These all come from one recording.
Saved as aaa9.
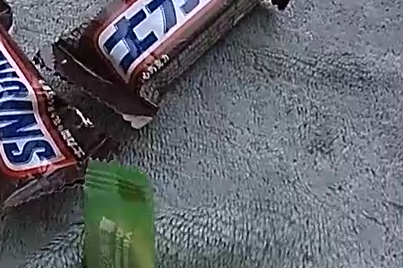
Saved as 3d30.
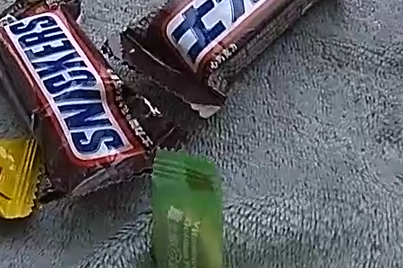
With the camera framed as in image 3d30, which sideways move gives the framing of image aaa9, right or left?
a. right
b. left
a
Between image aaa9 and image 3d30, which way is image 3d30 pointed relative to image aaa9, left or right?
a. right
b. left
b
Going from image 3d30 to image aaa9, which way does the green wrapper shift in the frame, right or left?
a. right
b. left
b
